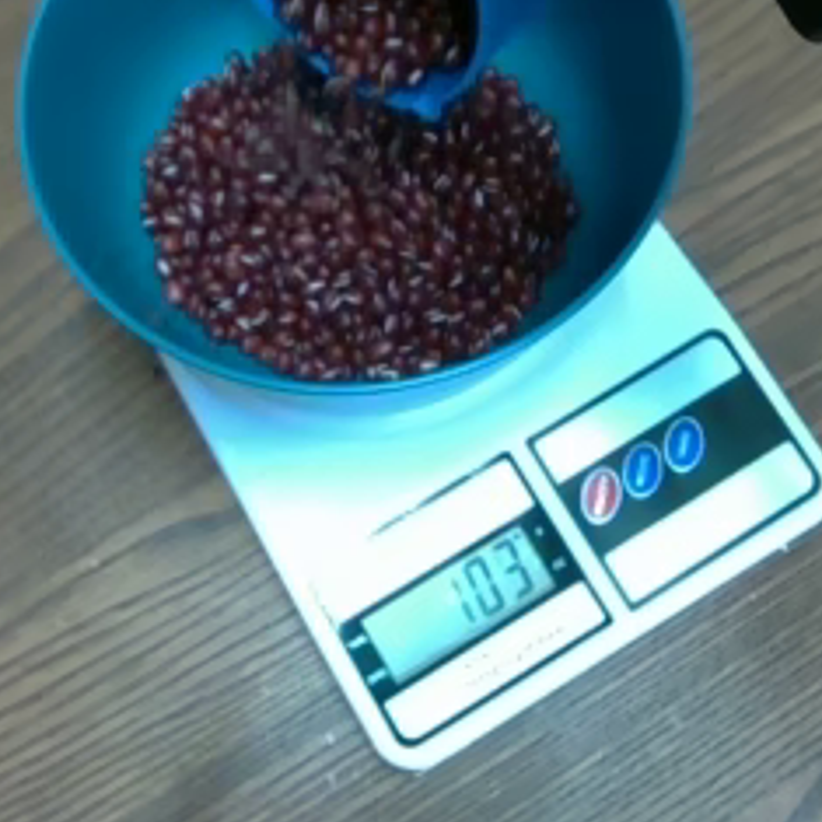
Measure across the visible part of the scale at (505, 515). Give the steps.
True size ≈ 15.1 cm
Opposite edges: (280, 576), (728, 317)
Size in pixels = √((728 − 280)² + (576 − 317)²) = 517 px
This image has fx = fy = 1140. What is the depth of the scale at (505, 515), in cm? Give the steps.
Depth = focal length × true size / size in pixels = 1140 × 15.1 / 517 = 33.3 cm
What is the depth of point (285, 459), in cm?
33.1
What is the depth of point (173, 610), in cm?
33.8
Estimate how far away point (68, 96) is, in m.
0.30
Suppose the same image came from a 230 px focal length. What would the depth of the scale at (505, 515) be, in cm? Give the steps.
Depth = focal length × true size / size in pixels = 230 × 15.1 / 517 = 6.7 cm
